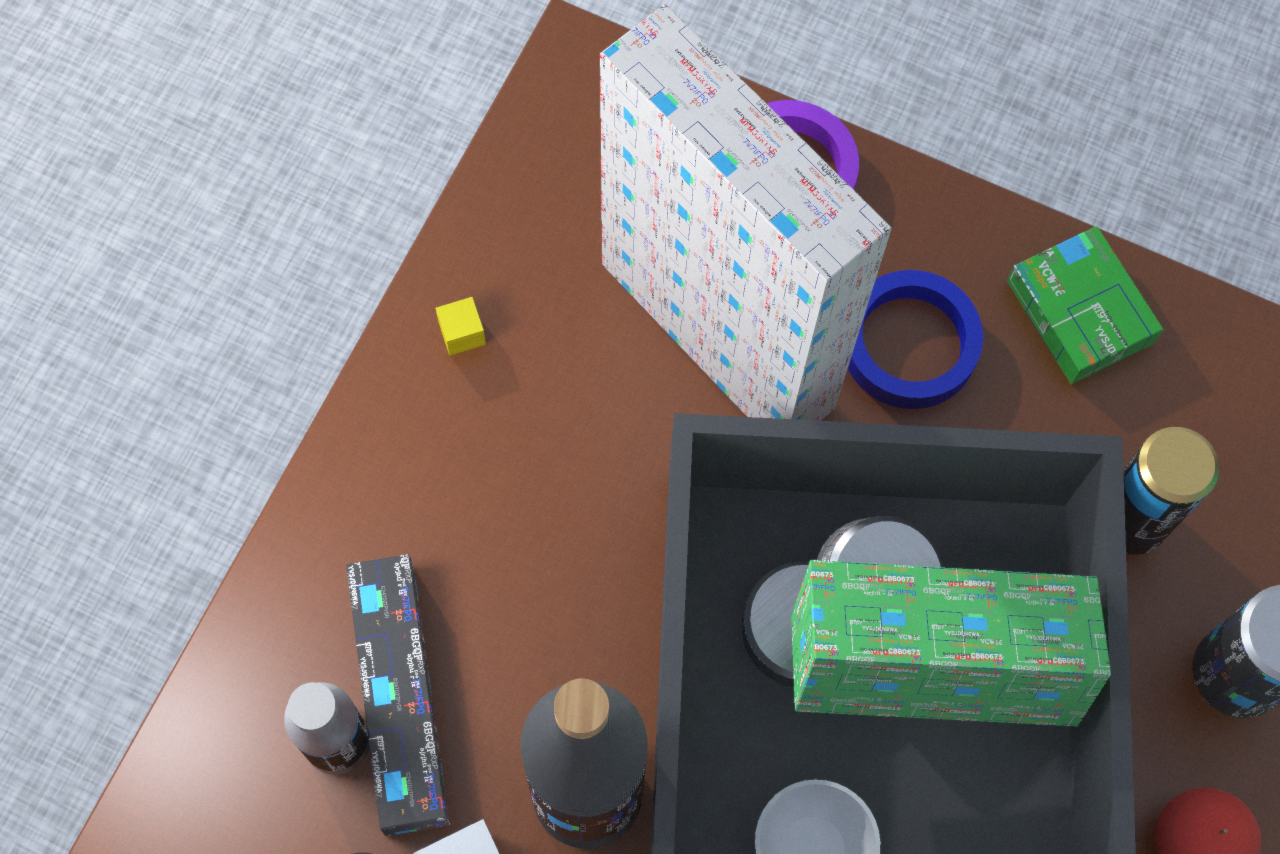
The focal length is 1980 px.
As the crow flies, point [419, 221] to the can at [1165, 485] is 123 cm.
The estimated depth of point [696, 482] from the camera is 142 cm.
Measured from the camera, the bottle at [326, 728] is 126 cm away.
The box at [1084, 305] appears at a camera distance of 145 cm.
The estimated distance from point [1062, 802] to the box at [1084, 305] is 36 cm.
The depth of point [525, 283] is 148 cm.
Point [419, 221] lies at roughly 233 cm from the camera.
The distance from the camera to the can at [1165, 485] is 130 cm.
